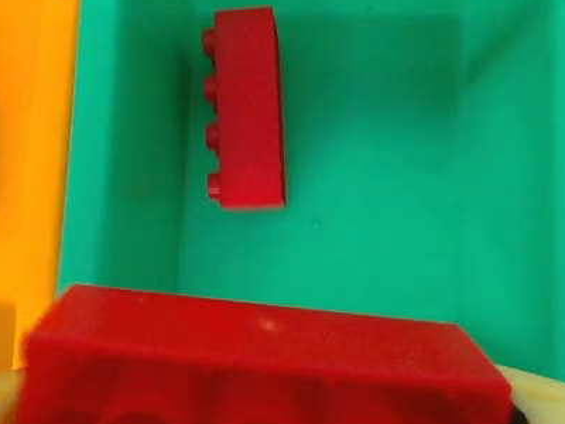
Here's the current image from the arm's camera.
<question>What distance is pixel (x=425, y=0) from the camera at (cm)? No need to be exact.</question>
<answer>about 19 centimetres</answer>
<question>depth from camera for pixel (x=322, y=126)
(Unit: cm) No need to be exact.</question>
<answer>about 20 centimetres</answer>
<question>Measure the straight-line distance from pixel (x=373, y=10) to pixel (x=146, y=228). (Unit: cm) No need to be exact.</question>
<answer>about 11 centimetres</answer>
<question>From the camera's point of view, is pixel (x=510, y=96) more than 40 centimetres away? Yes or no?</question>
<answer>no</answer>
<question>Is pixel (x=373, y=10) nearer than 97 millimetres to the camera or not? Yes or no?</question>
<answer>no</answer>
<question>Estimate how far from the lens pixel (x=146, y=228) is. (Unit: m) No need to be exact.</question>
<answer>about 0.16 metres</answer>
